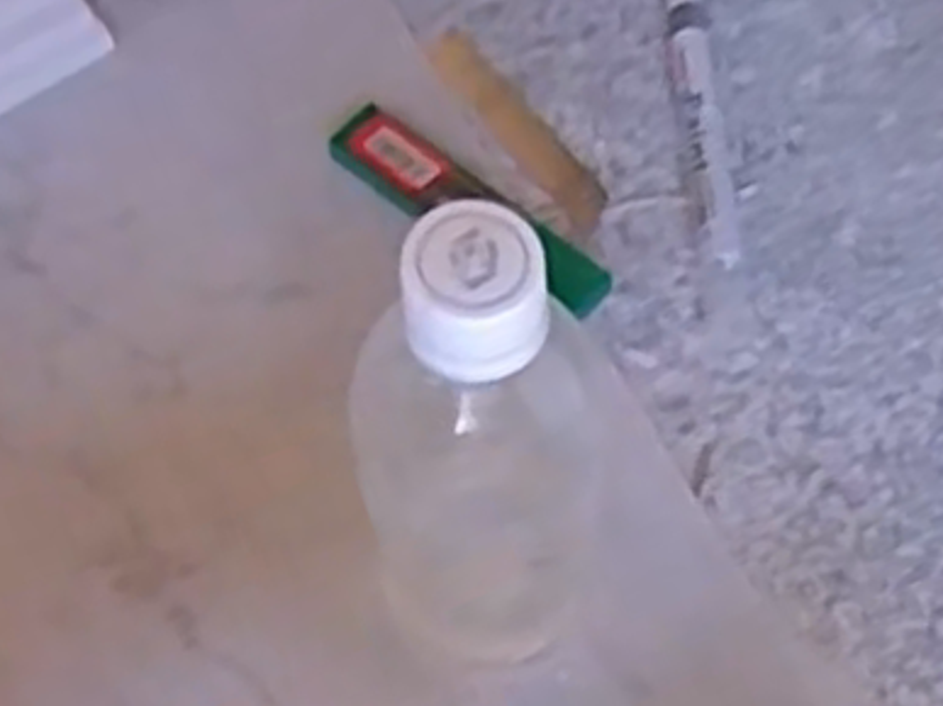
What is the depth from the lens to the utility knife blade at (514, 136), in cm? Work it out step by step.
Edge pixels: (439, 32), (597, 224)
Physical size across the line of sight ≈ 9.3 cm
Apparent size = √((597 − 439)² + (224 − 32)²) = 249 px
Focal length ≈ 1590 px
Distance = focal length × physical size ÷ apparent size = 1590 × 9.3 ÷ 249 = 59.4 cm
